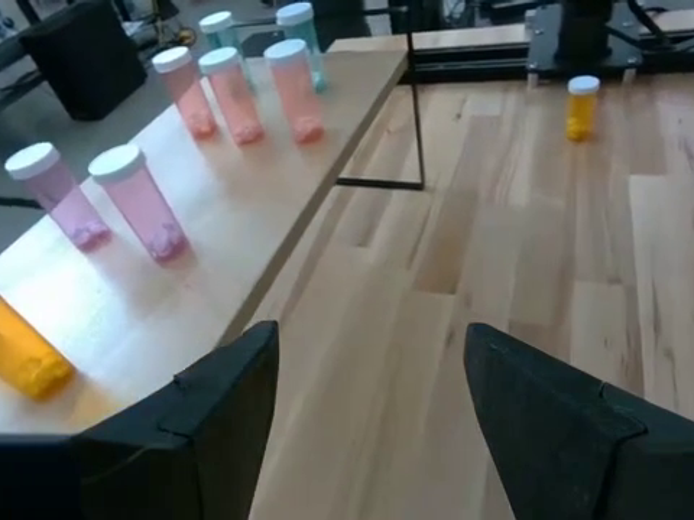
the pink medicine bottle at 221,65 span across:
2.5 centimetres
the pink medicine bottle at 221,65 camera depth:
30.0 centimetres
